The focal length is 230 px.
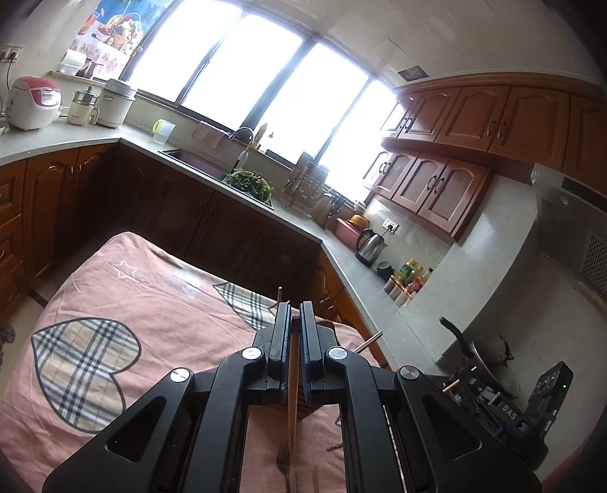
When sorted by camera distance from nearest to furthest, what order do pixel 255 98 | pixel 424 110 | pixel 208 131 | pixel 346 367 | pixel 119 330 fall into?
pixel 346 367
pixel 119 330
pixel 424 110
pixel 208 131
pixel 255 98

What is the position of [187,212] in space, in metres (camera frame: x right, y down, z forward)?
(-0.606, -0.213, 1.254)

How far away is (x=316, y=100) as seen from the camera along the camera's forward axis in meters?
1.757

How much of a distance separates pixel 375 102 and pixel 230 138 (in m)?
1.402

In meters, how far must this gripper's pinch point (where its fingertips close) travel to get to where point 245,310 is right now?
0.449

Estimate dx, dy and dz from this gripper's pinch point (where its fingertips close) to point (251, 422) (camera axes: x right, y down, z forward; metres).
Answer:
(-0.066, 0.247, 0.168)

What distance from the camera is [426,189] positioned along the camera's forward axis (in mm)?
1160

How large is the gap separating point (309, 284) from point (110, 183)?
4.520 ft

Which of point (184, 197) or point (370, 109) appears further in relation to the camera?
point (370, 109)

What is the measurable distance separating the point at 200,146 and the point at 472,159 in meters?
1.791

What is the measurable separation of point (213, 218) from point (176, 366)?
108.3cm

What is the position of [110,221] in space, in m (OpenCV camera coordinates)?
(-1.169, -0.178, 1.167)

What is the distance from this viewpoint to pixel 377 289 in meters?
1.191

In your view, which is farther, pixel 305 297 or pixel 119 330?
pixel 305 297

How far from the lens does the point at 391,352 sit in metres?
0.660

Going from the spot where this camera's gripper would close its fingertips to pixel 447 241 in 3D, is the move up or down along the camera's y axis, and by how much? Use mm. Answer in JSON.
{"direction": "up", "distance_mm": 79}

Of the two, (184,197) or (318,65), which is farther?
(318,65)

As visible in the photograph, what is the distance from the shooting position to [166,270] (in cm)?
50.0

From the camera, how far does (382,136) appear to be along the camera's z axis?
5.358 feet

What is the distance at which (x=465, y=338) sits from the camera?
0.709 m

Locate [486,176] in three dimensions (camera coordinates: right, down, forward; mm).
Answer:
(939, -350, 799)

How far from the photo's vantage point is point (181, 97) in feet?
4.989

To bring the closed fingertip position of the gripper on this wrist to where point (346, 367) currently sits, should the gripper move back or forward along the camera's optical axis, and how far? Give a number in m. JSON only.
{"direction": "back", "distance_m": 0.061}

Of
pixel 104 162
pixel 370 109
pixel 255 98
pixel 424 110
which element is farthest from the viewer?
pixel 370 109

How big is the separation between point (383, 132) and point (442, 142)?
28.70 inches

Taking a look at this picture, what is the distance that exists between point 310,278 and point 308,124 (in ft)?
4.408

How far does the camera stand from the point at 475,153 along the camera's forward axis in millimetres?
802
